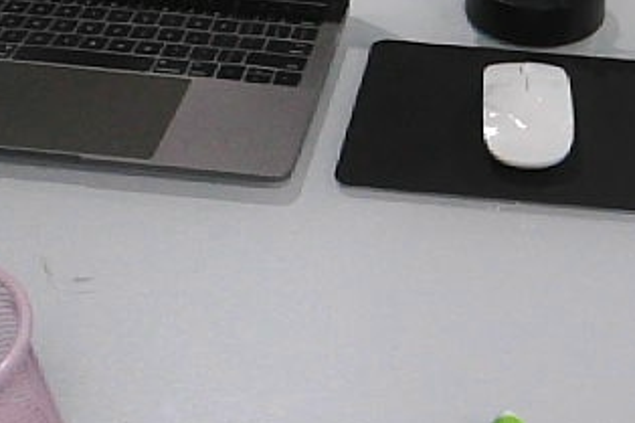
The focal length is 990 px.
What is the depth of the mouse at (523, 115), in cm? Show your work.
True size ~ 5.6 cm
Endpoints: (484, 115), (573, 115)
Size in the image = 573 - 484 = 89 px
Depth = focal length * true size / size in the image = 990 * 5.6 / 89 = 62.3 cm
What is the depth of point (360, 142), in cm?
63.4
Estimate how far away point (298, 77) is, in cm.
67.1
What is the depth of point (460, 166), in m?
0.620
